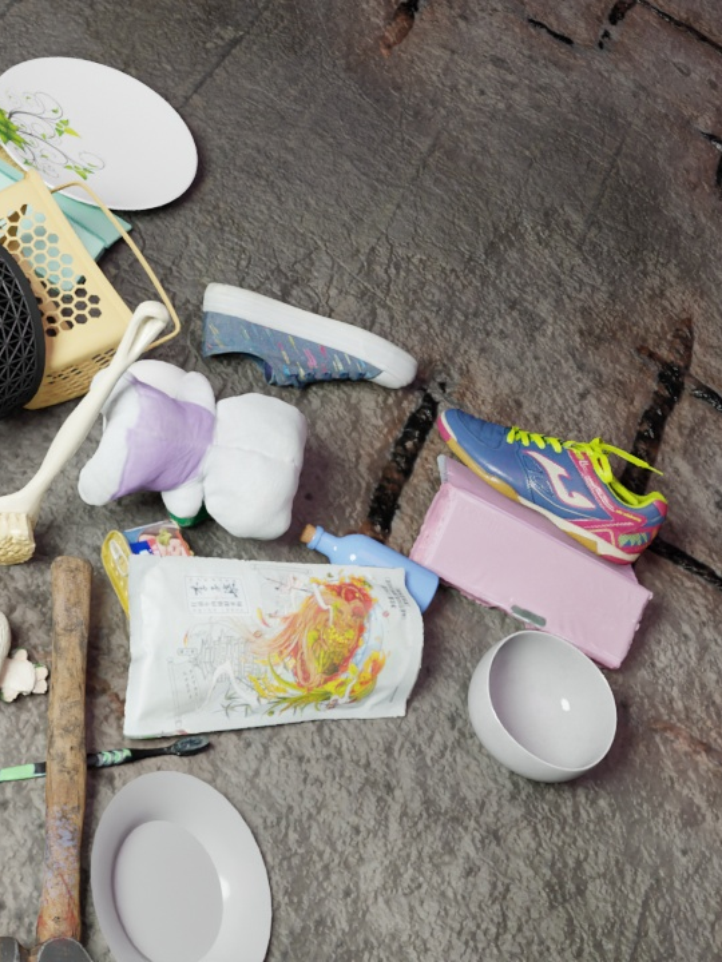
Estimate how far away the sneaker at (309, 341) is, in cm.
124.2
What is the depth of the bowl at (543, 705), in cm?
109.9
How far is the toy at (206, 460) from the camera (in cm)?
104.7
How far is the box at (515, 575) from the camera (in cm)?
120.3
